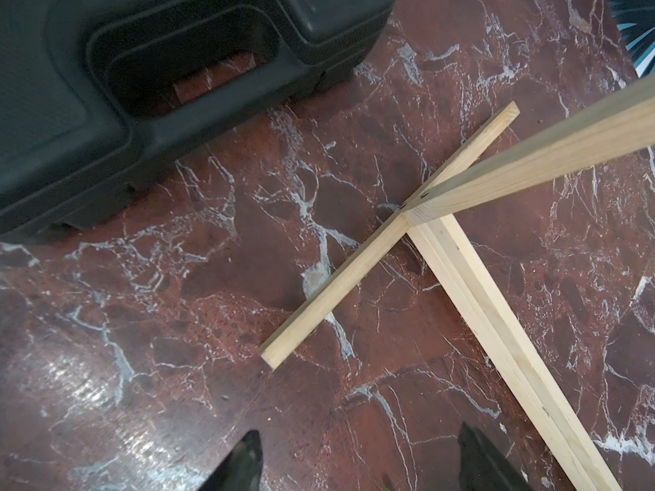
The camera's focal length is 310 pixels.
- Move the jaws to point at the black case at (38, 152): how far each way?
- left 4.7 inches / up 2.8 inches
- how far do the fingers have to go forward to get to the black case
- roughly 2.3 inches
